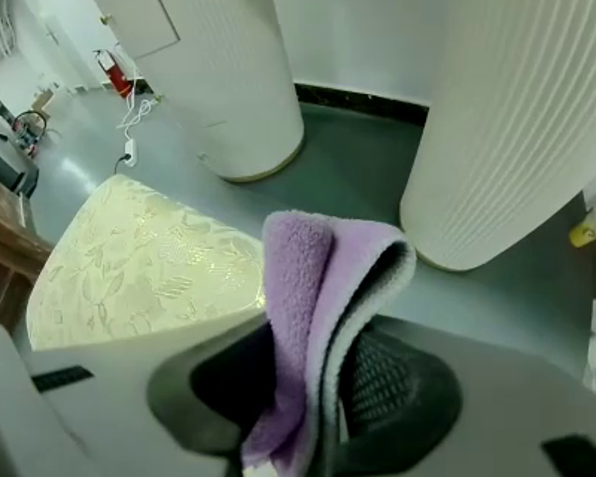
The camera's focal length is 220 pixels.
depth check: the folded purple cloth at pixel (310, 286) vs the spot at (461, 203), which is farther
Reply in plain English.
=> For the folded purple cloth at pixel (310, 286) versus the spot at (461, 203), the deeper object is the spot at (461, 203).
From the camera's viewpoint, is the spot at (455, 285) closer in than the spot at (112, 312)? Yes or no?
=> No
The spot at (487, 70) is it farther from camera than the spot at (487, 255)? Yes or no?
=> No
